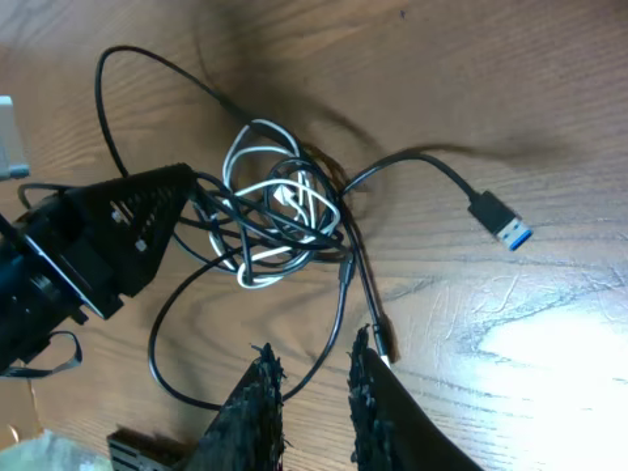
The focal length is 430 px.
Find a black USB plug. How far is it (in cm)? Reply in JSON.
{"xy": [491, 211], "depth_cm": 25.6}
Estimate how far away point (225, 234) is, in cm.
38.5
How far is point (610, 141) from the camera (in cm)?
21.6
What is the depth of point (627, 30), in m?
0.205
